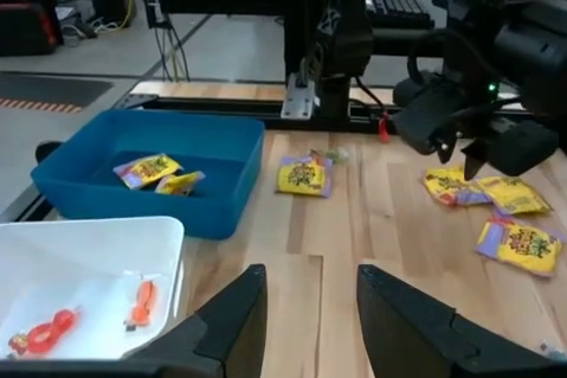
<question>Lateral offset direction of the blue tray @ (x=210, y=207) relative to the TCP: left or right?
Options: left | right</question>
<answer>left</answer>
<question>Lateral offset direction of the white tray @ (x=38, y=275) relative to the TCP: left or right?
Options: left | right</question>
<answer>left</answer>
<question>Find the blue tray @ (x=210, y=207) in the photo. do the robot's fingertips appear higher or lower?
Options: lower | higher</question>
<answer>lower</answer>
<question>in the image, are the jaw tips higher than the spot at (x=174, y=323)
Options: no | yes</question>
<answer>yes</answer>
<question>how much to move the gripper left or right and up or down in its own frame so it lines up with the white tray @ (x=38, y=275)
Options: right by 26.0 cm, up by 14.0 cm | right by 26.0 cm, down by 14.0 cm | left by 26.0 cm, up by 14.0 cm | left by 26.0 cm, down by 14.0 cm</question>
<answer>left by 26.0 cm, down by 14.0 cm</answer>
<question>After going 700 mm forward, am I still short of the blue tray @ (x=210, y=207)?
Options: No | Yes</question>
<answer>No</answer>
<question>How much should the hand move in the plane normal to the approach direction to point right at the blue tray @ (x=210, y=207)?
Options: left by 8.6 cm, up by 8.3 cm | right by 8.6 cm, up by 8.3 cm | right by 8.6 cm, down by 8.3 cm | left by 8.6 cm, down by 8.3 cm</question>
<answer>left by 8.6 cm, down by 8.3 cm</answer>
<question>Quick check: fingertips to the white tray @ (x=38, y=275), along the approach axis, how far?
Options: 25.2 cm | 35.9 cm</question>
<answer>25.2 cm</answer>
